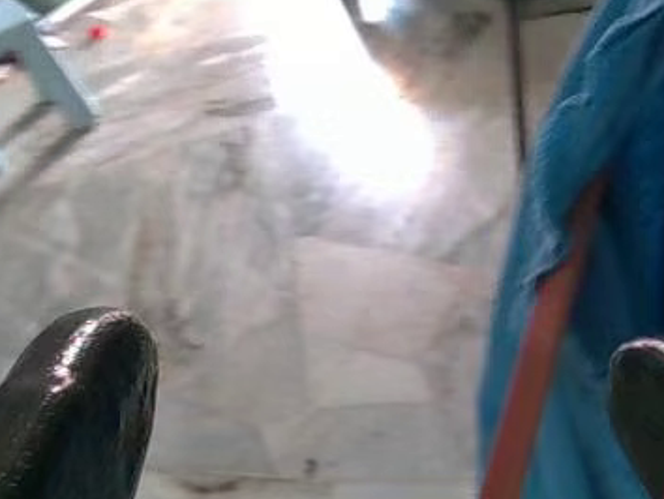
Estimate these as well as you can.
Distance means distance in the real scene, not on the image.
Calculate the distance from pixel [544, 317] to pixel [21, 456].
approx. 0.134 m

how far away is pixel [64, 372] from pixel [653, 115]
approx. 0.139 m

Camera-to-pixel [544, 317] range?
approx. 0.175 m

